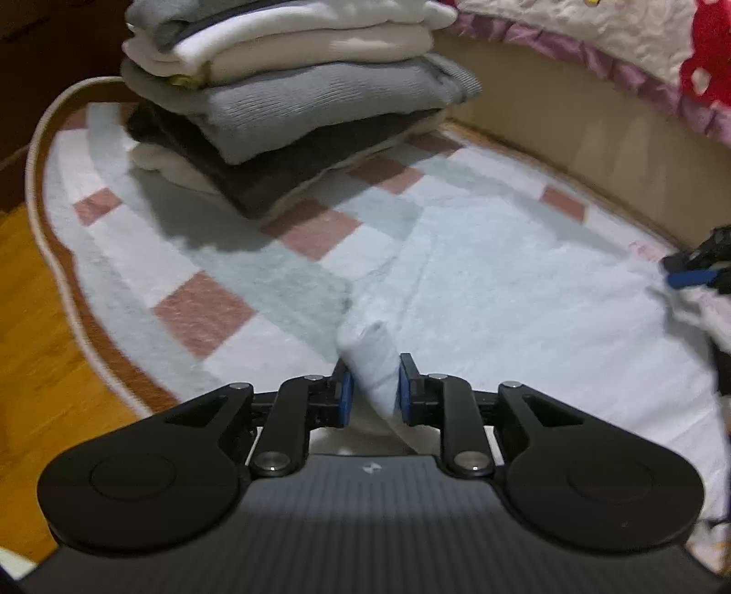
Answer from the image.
Input: How far does the camera sit from the light grey garment at (x=502, y=320)?
(1) 0.22 meters (2) 0.32 meters (3) 0.46 meters (4) 0.68 meters
Output: 1
Input: which is deeper the spot at (x=200, y=255) or the spot at (x=642, y=245)
(1) the spot at (x=200, y=255) (2) the spot at (x=642, y=245)
Output: 2
Input: What's the range from the camera to the spot at (x=492, y=76)?
(1) 0.81 meters (2) 1.41 meters (3) 0.47 meters (4) 0.27 meters
Output: 3
